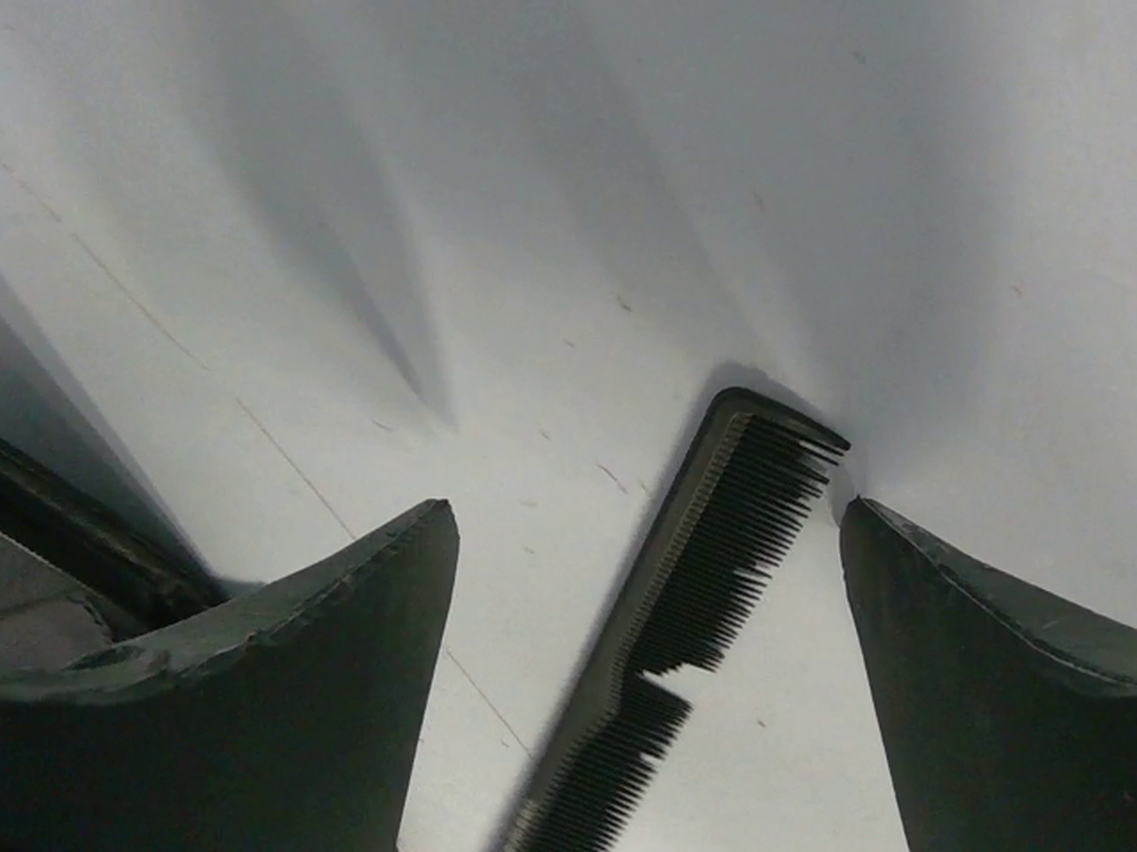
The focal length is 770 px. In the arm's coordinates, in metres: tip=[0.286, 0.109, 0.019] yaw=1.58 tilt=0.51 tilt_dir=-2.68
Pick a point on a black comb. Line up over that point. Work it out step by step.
Black comb: pixel (763, 453)
Where the gripper would land: (659, 494)
Offset right in the picture ≈ 0.020 m
Offset up in the picture ≈ 0.012 m
Picture right, in the arm's axes = (cos(yaw), sin(yaw)) = (cos(1.58), sin(1.58)) = (-0.009, 1.000)
Picture up, in the arm's axes = (-sin(yaw), cos(yaw)) = (-1.000, -0.009)
Move = offset right × picture right + offset up × picture up = 0.020 × (-0.009, 1.000) + 0.012 × (-1.000, -0.009) = (-0.012, 0.020) m
New position = tip + move = (0.286, 0.109) + (-0.012, 0.020) = (0.274, 0.129) m
Length of the move = √((-0.012)² + 0.020²) = 0.023 m
Lined up already (within 0.02 m)? 0.023 ≥ 0.02, so no
